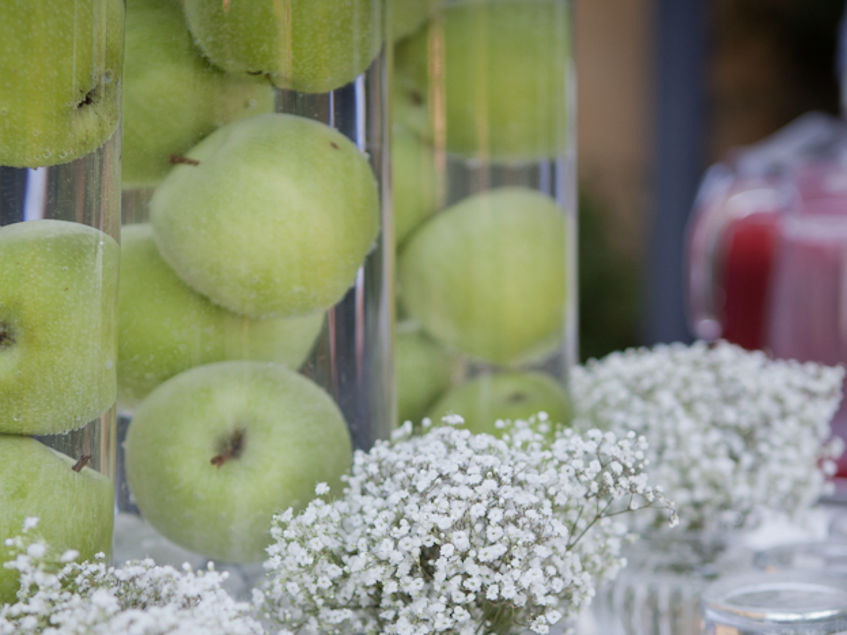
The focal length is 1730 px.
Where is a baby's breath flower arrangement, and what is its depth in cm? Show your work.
Position in the image: (456, 537)
Edge pixels: (258, 600), (647, 479)
Apparent size = sqrt((647 - 258)^2 + (600 - 479)^2) = 407 px
True size ≈ 14.4 cm
Depth = focal length * true size / apparent size = 1730 * 14.4 / 407 = 61.2 cm
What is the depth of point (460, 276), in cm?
78.3
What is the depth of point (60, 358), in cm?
59.4
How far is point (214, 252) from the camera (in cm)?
63.8
